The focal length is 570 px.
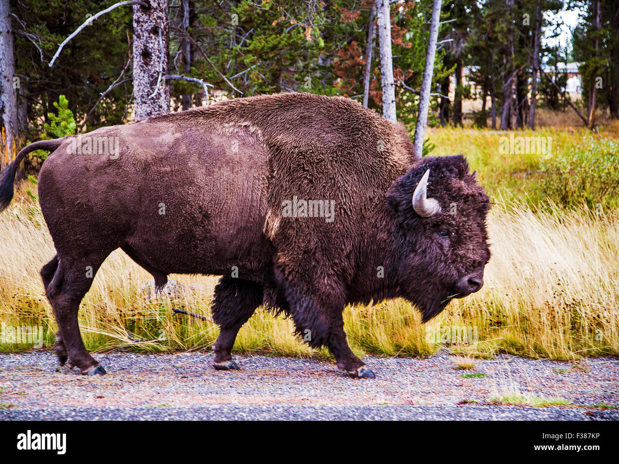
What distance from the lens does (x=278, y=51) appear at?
10.0m

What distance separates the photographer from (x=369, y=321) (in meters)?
6.11

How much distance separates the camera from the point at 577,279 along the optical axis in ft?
21.5

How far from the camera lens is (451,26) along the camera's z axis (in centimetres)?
2173

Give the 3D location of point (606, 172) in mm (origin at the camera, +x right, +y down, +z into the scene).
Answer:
(5590, -1128, 10676)

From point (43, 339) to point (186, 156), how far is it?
2.71 meters

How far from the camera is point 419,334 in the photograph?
5.86 meters

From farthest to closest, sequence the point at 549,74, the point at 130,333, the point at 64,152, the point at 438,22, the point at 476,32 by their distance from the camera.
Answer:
the point at 549,74 → the point at 476,32 → the point at 438,22 → the point at 130,333 → the point at 64,152

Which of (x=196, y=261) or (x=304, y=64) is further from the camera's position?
(x=304, y=64)

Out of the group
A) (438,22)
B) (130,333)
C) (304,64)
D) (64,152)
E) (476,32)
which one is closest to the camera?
(64,152)

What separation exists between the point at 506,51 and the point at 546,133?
946 cm

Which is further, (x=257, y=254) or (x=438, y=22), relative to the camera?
(x=438, y=22)

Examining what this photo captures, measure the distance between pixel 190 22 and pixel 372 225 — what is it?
11301 mm

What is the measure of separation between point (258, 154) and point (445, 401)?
8.02 feet

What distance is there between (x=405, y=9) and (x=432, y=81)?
10.5 feet

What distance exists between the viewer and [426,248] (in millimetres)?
4752

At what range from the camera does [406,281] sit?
487 cm

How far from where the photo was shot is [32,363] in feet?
16.5

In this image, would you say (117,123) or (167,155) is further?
(117,123)

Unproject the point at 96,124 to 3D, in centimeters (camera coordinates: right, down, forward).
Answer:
(-462, -232, 1227)

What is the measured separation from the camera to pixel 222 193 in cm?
463
